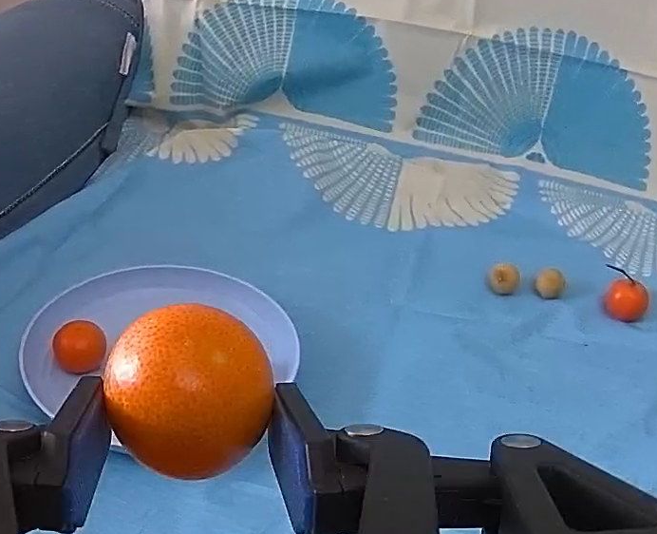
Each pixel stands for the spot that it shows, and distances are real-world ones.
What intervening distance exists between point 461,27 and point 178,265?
15.58 inches

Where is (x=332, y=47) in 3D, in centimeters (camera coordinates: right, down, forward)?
(0.9, -23.8, 75.2)

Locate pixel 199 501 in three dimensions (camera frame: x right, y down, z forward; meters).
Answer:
(-0.072, 0.139, 0.400)

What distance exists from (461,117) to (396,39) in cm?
11.0

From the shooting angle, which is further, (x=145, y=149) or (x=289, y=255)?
(x=145, y=149)

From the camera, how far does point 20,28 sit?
2.209 ft

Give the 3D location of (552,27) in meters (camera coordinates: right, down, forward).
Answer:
(0.248, -0.249, 0.709)

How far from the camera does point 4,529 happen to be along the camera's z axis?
0.067 metres

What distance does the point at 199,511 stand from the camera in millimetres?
394

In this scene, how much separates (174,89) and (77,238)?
0.250 metres

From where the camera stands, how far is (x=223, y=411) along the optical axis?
122 millimetres

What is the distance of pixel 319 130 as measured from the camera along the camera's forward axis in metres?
0.762

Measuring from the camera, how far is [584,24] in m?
0.701

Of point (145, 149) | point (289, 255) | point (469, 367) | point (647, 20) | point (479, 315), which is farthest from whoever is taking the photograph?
point (145, 149)

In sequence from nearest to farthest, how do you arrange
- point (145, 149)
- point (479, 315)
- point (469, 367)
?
point (469, 367) < point (479, 315) < point (145, 149)

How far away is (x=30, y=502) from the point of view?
8.8 cm

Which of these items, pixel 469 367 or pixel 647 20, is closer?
pixel 469 367

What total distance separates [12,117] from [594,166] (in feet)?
1.988

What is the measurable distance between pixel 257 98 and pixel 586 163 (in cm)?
37.4

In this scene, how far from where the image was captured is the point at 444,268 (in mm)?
619

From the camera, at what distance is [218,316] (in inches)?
5.20

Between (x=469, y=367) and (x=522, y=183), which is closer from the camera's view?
(x=469, y=367)

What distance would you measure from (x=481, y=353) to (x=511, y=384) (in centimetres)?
3.7
